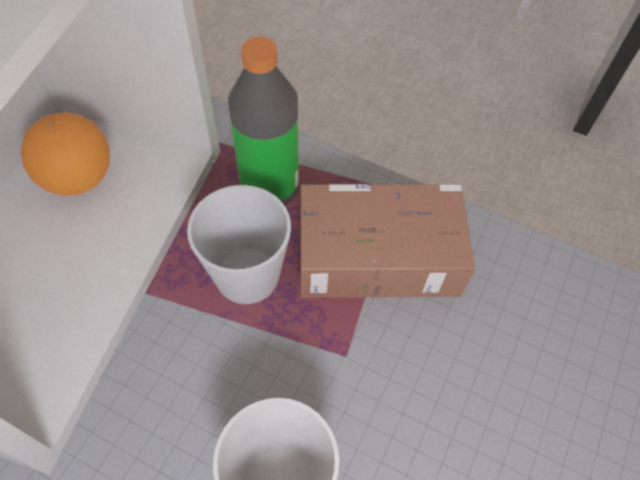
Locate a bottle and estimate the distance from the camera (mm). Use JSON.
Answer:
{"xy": [265, 122], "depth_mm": 540}

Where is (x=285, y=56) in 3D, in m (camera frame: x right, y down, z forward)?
(-0.109, -0.578, 1.917)

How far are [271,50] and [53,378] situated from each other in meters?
0.343

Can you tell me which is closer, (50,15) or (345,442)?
(50,15)

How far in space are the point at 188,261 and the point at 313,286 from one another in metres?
0.136

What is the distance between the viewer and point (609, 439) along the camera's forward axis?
1.774 ft

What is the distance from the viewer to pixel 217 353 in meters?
0.573

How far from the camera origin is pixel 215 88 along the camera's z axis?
1840 mm

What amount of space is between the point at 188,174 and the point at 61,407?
0.265m

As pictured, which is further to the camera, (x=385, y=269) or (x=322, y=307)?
(x=322, y=307)

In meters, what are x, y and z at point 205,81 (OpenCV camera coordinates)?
(-0.112, -0.156, 0.598)

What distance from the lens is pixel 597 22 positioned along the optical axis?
2.035 m

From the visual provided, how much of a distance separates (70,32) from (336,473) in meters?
0.465

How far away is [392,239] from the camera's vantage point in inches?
22.47

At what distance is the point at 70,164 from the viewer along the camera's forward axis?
1.915ft

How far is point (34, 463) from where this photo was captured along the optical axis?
484 millimetres

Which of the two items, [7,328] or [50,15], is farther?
[7,328]

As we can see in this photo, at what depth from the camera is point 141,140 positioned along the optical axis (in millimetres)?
680
